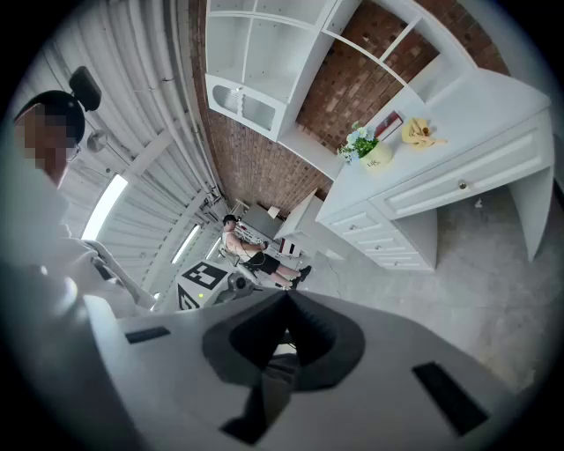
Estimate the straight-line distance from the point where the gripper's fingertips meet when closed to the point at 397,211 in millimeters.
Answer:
528

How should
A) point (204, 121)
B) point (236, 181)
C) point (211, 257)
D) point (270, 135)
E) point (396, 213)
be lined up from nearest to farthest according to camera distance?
point (396, 213)
point (270, 135)
point (204, 121)
point (236, 181)
point (211, 257)

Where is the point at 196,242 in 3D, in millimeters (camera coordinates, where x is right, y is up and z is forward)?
(-3244, -647, 4246)

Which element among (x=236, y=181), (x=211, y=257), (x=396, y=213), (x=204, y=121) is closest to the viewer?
(x=396, y=213)

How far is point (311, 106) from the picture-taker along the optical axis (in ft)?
2.556

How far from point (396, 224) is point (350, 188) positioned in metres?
0.265

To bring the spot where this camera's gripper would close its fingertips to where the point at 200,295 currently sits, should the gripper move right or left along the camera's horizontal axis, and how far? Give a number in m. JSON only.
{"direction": "left", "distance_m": 0.103}

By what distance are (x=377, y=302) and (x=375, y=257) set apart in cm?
36.7

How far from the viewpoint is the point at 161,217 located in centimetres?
218.0

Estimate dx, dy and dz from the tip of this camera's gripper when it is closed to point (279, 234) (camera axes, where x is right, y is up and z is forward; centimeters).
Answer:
(-9.9, -10.7, 199.0)

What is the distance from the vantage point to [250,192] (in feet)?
8.847

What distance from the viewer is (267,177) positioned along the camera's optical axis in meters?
1.909

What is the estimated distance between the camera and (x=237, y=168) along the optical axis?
6.938 feet

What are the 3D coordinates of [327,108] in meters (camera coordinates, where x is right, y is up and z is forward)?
(0.287, 0.816, 0.746)

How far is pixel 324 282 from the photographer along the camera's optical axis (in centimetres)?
159.5

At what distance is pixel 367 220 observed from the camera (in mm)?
556

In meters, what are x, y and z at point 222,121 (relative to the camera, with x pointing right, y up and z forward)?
(-0.770, 1.246, 1.281)

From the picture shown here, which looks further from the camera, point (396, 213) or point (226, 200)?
point (226, 200)

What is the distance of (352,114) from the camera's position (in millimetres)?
692

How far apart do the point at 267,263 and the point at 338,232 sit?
1.354 m

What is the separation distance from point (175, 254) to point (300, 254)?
321.3cm

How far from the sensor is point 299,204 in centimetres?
205.2

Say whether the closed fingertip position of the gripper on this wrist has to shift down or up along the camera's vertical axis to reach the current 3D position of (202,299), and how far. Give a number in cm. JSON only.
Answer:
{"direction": "down", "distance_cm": 4.0}

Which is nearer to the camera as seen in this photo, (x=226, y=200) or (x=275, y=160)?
(x=275, y=160)

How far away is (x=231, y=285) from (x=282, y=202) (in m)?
2.224

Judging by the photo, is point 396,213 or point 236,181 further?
point 236,181

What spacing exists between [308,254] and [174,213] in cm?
308.4
